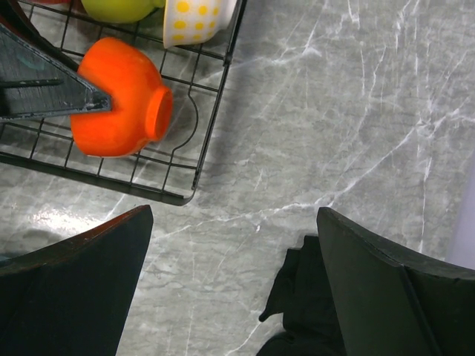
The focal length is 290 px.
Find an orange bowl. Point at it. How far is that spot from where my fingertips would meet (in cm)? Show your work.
Where the fingertips would meet: at (232, 212), depth ~ 14.9 cm
Orange bowl: at (116, 67), depth ~ 23.2 cm
Forward = object depth - fingertip depth = 23.2 - 14.9 = 8.3 cm
Right of the fingertips ~ -9.6 cm
Down from the fingertips ~ -10.6 cm
Straight-line distance = sqrt(forward**2 + right**2 + down**2) = sqrt(8.3**2 + (-9.6)**2 + (-10.6)**2) = 16.5 cm
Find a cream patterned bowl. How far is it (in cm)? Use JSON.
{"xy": [191, 21], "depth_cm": 25.0}
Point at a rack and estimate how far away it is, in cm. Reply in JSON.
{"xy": [162, 173], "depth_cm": 34.6}
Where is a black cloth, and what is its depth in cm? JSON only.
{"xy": [300, 293], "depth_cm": 33.8}
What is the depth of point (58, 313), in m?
0.075
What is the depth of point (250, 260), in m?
0.363
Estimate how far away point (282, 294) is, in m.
0.346
